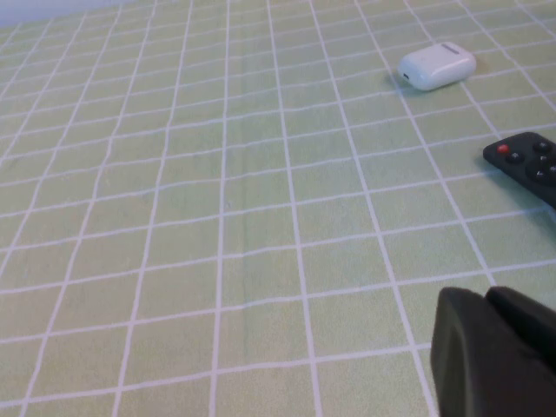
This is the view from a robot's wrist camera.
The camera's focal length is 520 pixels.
- viewer distance to the spot at pixel 478,201 (millimetres): 319
- the spot at pixel 333,327 z-depth (millimetres): 268
- the spot at pixel 416,390 vs the spot at pixel 104,255 nearer: spot at pixel 416,390
